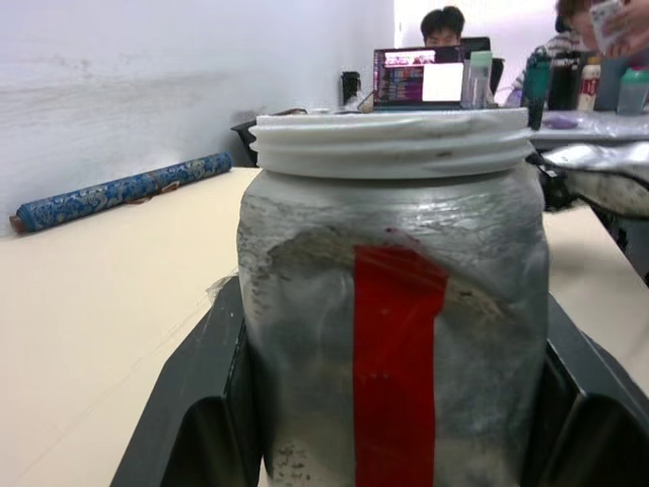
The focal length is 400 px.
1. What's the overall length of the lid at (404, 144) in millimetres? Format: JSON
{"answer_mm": 44}
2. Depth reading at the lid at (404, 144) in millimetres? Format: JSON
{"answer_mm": 56}
